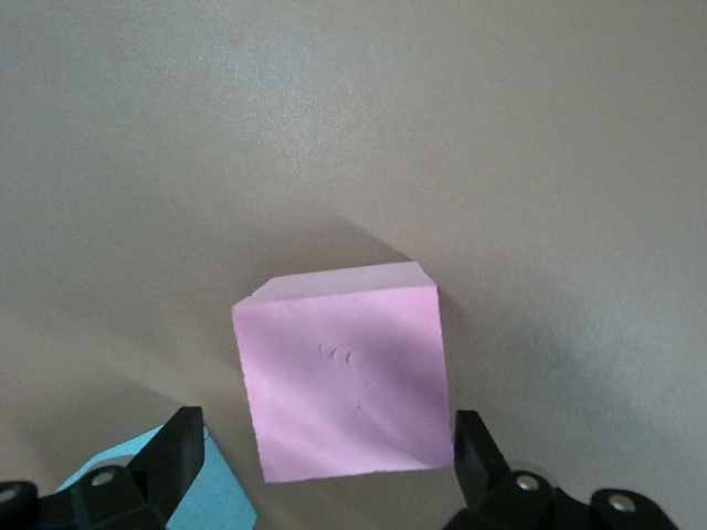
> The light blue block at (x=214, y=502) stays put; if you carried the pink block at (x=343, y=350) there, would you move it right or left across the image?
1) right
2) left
2)
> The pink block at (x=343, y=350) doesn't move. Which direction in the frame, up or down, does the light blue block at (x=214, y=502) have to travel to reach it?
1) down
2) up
2)
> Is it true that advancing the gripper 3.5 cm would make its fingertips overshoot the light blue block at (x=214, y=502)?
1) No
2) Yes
2)
